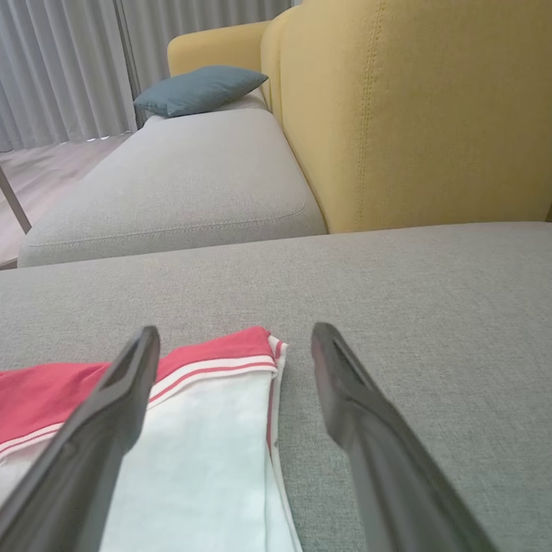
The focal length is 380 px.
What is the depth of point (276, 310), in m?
0.320
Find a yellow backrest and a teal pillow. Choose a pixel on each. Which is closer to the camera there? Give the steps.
Yellow backrest: at (425, 93), depth ≈ 45.5 cm
Teal pillow: at (193, 93), depth ≈ 154.9 cm
Compare the depths: 45.5 < 154.9
Answer: yellow backrest
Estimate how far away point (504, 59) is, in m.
0.429
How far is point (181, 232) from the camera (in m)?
0.634
